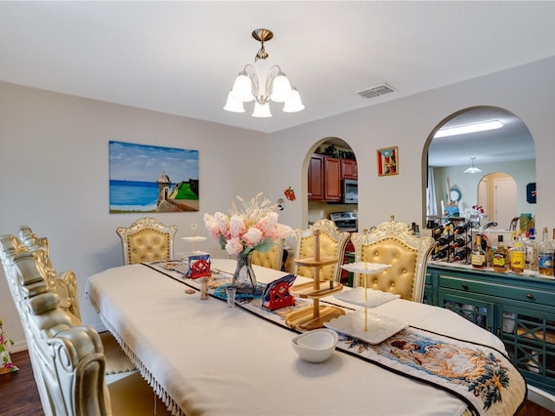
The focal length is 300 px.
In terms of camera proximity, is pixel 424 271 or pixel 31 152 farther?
pixel 31 152

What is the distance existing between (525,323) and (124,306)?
249cm

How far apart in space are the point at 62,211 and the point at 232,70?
6.90 ft

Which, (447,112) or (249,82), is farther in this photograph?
(447,112)

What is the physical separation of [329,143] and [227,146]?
5.78ft

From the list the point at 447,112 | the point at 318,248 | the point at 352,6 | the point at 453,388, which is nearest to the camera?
the point at 453,388

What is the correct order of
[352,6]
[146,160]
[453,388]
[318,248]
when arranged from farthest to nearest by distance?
[146,160] → [352,6] → [318,248] → [453,388]

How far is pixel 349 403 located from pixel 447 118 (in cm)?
269

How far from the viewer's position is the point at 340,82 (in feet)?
8.69

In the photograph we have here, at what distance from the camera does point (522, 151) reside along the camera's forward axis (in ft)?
19.0

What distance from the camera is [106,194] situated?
10.5ft

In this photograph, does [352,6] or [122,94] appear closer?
[352,6]

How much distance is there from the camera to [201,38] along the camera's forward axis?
6.41 ft

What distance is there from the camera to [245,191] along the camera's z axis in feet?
14.1

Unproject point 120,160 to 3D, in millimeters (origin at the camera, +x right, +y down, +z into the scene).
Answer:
(-1661, -504, 3278)

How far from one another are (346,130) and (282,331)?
278cm

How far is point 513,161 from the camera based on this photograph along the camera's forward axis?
22.7ft

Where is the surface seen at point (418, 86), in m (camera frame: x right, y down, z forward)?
(1.28, -1.10, 2.69)

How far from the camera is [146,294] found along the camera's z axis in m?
1.74

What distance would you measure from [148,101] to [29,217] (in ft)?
5.02

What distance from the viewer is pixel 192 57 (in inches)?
86.8

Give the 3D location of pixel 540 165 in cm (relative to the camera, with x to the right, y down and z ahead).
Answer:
(196, -32, 218)

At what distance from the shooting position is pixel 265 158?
4.54 m
